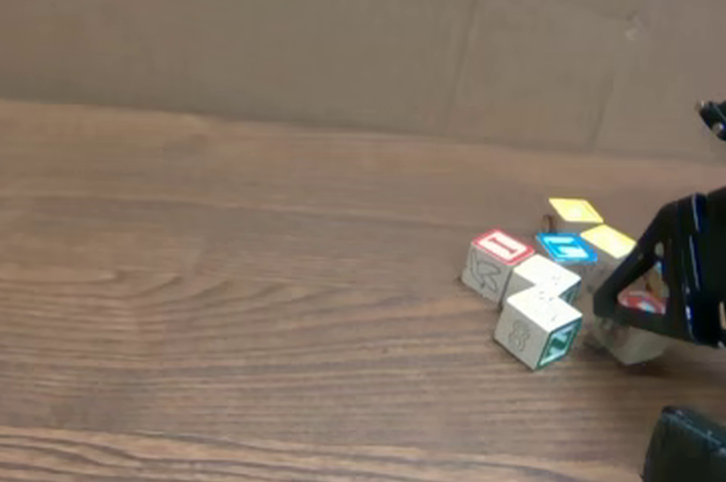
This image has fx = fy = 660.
The pale whitish block near (539, 322) has a width of 4.1 centimetres.
